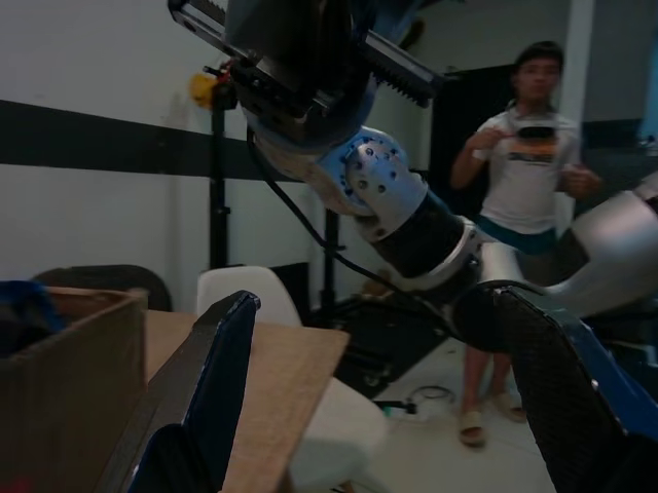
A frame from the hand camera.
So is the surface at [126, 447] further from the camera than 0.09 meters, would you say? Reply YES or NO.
NO.
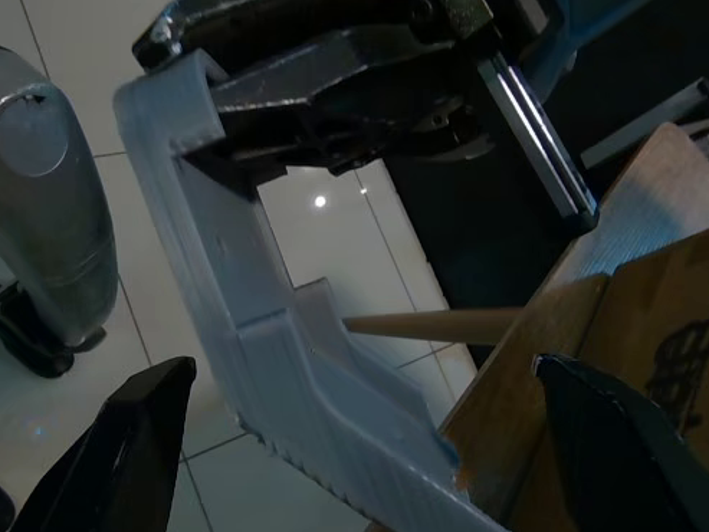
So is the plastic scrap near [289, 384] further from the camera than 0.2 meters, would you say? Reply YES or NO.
NO.
